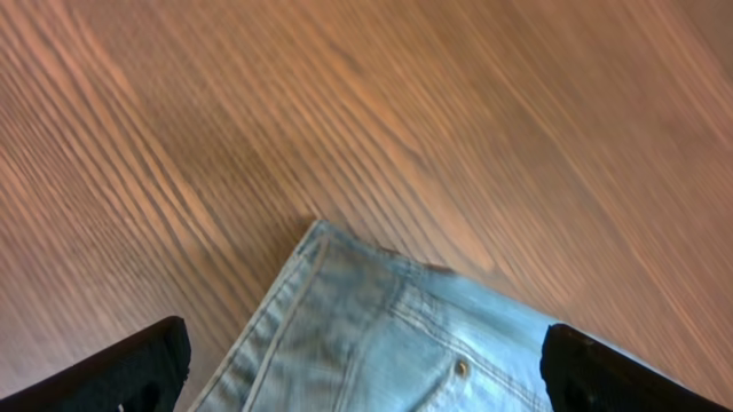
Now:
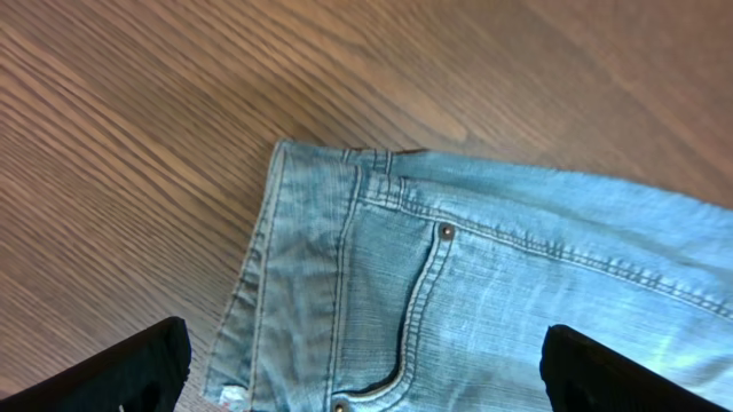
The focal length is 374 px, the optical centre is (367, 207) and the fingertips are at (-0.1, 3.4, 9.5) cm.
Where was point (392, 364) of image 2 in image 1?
out of view
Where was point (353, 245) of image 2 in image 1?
[364, 355]
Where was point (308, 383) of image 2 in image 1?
out of view
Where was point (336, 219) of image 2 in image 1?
[359, 324]
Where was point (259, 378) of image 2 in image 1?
out of view
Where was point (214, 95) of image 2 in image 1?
[262, 154]
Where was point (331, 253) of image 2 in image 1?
[341, 359]
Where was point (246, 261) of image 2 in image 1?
[242, 340]
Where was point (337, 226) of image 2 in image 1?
[357, 331]
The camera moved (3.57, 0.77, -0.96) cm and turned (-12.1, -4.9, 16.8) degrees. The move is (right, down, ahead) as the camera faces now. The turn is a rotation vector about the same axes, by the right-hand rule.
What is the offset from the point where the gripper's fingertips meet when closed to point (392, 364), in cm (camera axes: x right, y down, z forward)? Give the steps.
Match in image 1: out of view, so can't triangulate
Depth ~ 22.8 cm
Right of the camera = (x - centre x) * depth / focal length = (392 - 367) * 22.8 / 374 = 1.5 cm
Down from the camera = (y - centre y) * depth / focal length = (364 - 207) * 22.8 / 374 = 9.6 cm
Offset = (right, down, depth) - fingertips = (1.5, 9.6, 22.8) - (-0.1, 3.4, 9.5) = (1.6, 6.2, 13.3) cm
Between the fingers? no
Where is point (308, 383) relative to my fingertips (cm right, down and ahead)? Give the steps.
Match in image 1: out of view, so can't triangulate
Depth ~ 21.7 cm
Right of the camera ~ -3.5 cm
Down from the camera ~ 10.4 cm
Offset = (right, down, depth) - fingertips = (-3.5, 10.4, 21.7) - (-0.1, 3.4, 9.5) = (-3.4, 7.0, 12.2) cm
Between the fingers? no
